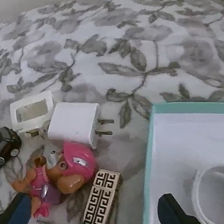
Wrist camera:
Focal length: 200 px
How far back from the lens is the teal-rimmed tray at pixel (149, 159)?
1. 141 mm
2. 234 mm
1. 141 mm

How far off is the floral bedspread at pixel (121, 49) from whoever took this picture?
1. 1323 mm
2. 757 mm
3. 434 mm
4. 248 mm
4. 248 mm

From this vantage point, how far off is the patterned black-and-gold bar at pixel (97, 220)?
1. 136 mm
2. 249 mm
1. 136 mm

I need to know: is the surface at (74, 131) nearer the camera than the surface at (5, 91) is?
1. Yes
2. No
1. Yes

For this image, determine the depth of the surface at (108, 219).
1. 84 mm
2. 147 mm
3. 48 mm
2. 147 mm

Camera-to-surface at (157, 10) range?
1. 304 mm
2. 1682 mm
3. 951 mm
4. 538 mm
1. 304 mm

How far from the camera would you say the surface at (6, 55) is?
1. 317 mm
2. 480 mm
1. 317 mm

